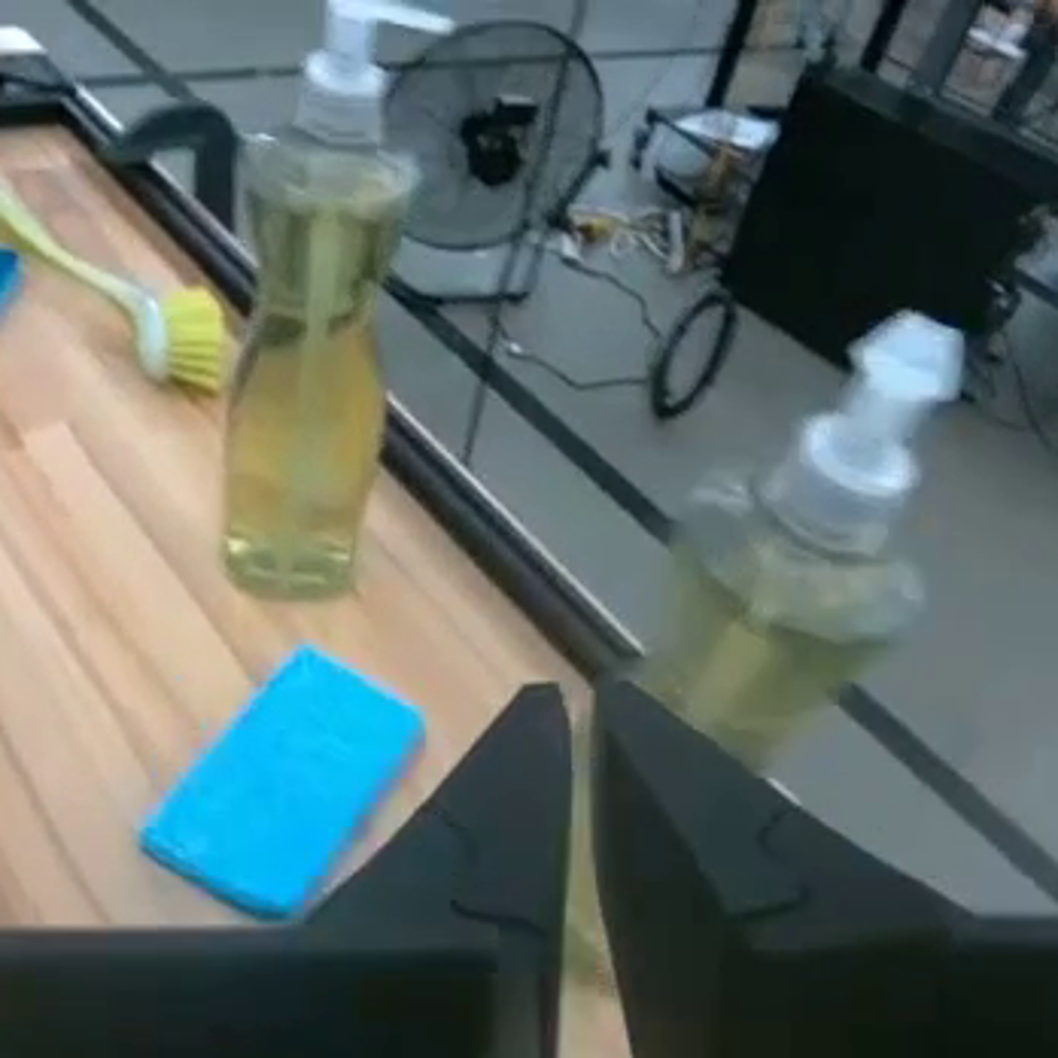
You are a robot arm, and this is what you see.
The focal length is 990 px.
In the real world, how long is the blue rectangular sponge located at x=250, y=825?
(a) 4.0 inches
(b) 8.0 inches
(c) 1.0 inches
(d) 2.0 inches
(a)
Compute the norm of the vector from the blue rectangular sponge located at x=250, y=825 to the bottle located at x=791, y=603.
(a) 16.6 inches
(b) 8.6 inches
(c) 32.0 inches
(b)
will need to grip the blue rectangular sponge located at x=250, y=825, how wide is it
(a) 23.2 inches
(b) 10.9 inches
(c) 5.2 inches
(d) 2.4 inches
(d)
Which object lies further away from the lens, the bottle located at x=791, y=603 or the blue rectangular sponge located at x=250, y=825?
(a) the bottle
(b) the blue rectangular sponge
(b)
